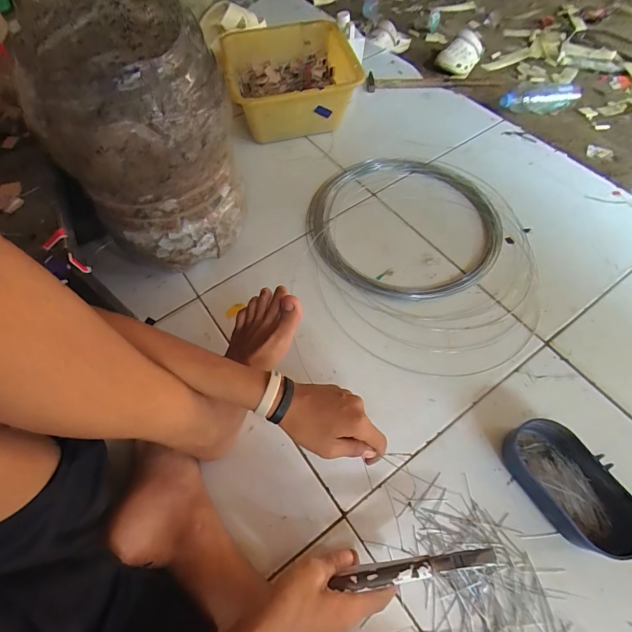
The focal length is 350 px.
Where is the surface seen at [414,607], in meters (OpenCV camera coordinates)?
(0.111, 0.334, 0.416)

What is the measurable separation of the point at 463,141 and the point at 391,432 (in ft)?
2.119

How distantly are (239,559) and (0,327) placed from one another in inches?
14.40

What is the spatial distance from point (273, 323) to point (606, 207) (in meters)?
0.686

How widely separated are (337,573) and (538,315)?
1.553ft

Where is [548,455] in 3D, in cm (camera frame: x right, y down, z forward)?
(30.1, 18.2, 48.4)

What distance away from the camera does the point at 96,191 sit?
0.424m

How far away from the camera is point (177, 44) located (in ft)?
1.183

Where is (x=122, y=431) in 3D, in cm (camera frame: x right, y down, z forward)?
(-16.5, 9.7, 28.4)

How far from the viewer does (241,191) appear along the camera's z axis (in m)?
0.532

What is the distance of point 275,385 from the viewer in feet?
1.259

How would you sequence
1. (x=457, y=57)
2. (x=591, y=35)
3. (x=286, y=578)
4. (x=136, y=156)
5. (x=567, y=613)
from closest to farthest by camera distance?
(x=286, y=578)
(x=136, y=156)
(x=567, y=613)
(x=457, y=57)
(x=591, y=35)

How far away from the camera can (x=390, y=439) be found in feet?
1.616

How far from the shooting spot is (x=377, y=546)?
0.437 metres

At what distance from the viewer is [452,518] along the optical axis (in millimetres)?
455

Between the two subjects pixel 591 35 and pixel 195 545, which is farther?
pixel 591 35

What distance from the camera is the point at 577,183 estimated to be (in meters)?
0.721

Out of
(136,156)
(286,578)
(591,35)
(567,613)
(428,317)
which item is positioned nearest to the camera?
(286,578)

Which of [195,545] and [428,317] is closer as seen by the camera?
[195,545]

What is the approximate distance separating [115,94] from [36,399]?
30.5cm

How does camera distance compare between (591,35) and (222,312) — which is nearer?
(222,312)

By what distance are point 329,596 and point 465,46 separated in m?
1.395

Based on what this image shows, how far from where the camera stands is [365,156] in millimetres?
720
